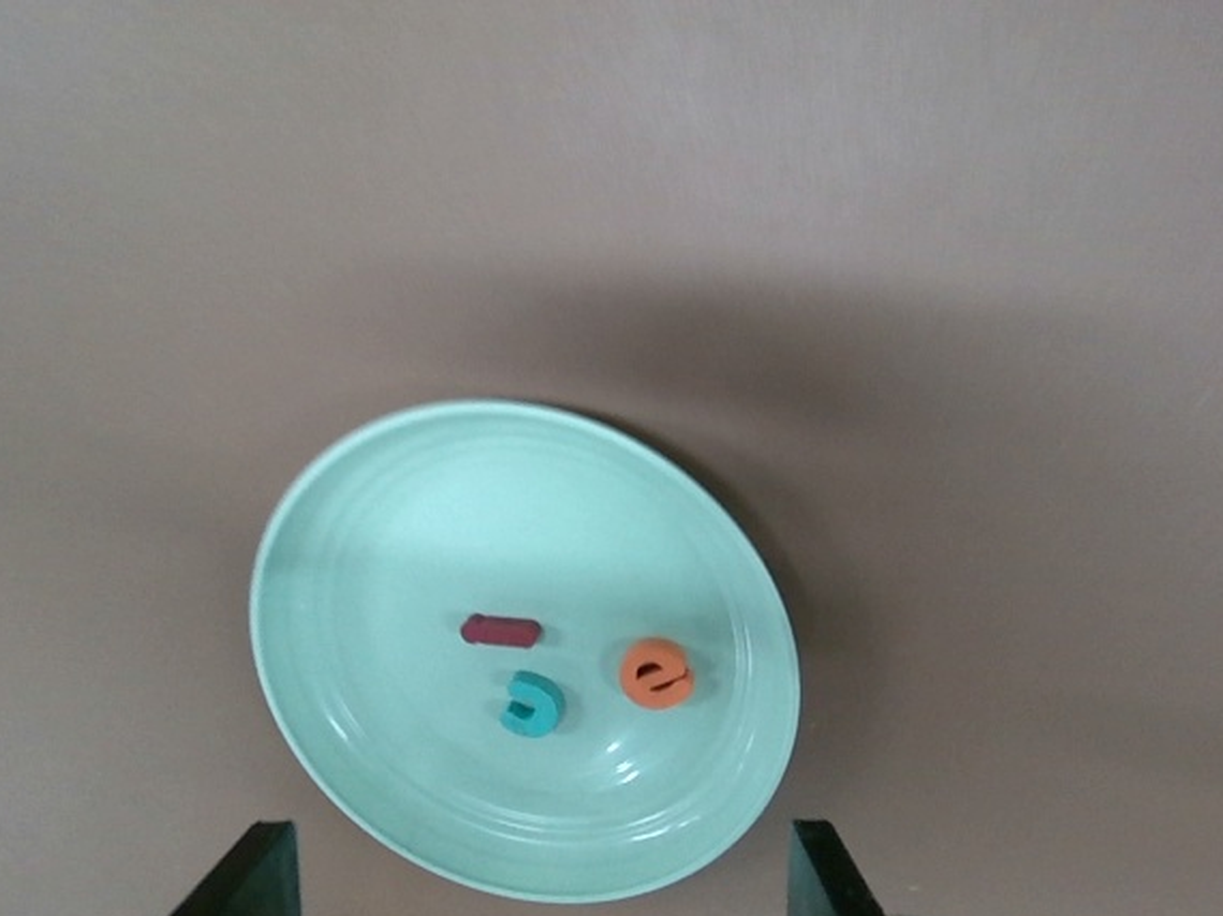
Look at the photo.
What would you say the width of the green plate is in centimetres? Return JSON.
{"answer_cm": 19.5}
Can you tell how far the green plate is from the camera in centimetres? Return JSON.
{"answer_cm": 30.0}
